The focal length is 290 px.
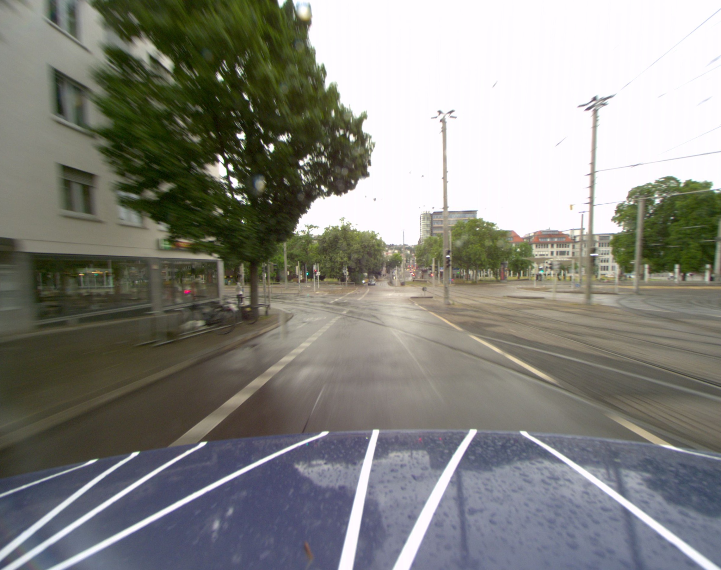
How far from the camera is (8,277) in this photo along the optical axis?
29.6 feet

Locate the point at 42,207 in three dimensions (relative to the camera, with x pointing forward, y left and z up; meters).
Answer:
(9.84, 10.11, 2.49)

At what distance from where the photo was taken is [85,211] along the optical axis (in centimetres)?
1155

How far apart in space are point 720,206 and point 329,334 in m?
85.1

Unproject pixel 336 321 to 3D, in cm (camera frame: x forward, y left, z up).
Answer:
(1228, 97, -155)

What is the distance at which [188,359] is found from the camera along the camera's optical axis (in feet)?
21.2

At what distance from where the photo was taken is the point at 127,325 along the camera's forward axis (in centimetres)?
1162

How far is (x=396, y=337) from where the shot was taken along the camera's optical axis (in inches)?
319

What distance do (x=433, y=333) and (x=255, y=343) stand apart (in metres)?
5.24

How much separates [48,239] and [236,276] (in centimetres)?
6709

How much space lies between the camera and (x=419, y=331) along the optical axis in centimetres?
892

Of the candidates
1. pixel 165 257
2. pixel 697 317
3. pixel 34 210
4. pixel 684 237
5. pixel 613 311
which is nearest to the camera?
pixel 34 210

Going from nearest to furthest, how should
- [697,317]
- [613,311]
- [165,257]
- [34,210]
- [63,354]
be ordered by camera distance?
[63,354] < [34,210] < [697,317] < [613,311] < [165,257]

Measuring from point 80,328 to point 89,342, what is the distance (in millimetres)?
3425

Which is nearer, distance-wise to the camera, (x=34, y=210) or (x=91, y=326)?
(x=34, y=210)

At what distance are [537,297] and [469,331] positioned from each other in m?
17.9

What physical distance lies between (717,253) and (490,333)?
247ft

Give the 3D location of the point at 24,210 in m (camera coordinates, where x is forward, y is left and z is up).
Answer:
(9.40, 10.18, 2.27)

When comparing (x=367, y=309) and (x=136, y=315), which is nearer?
(x=136, y=315)

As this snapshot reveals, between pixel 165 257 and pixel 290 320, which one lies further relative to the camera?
pixel 165 257

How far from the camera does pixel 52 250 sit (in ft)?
33.2

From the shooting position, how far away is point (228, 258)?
11.0 metres

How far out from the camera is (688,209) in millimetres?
53836
